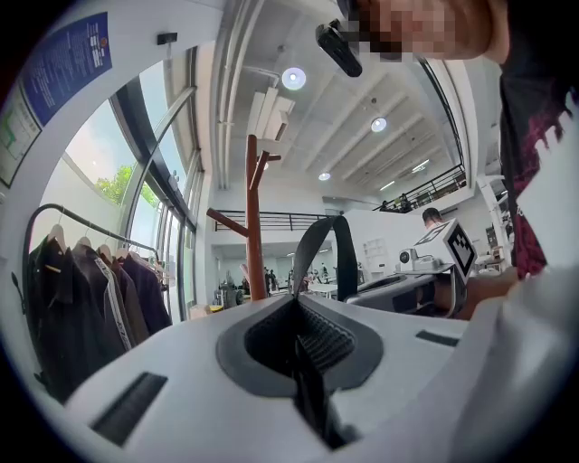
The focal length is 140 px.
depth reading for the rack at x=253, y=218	0.28m
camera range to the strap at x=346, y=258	0.15m
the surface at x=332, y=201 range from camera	6.81m
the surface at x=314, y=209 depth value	6.11m
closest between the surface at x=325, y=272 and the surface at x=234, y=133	The surface at x=234, y=133
